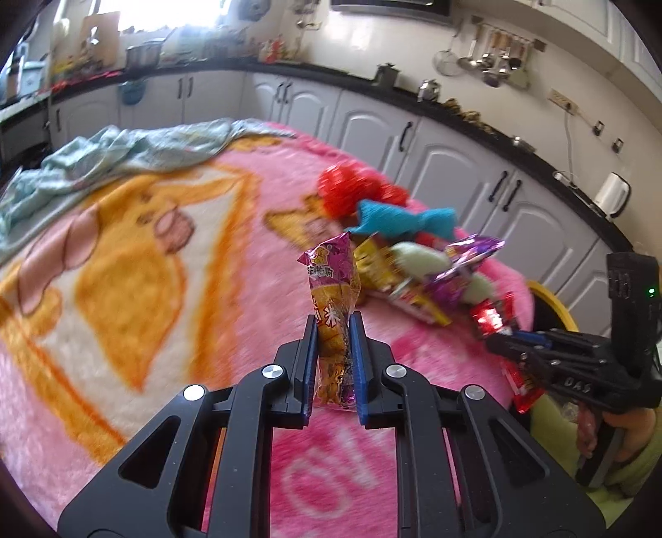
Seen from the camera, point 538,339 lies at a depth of 6.3 inches.
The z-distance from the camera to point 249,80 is 50.3 inches.
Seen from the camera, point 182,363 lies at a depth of 6.0 inches.
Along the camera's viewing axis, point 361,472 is 5.0 inches out.
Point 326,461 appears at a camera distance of 5.1 inches.
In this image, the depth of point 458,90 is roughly 40.7 inches.
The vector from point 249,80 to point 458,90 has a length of 50.2 inches.
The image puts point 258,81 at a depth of 48.9 inches.
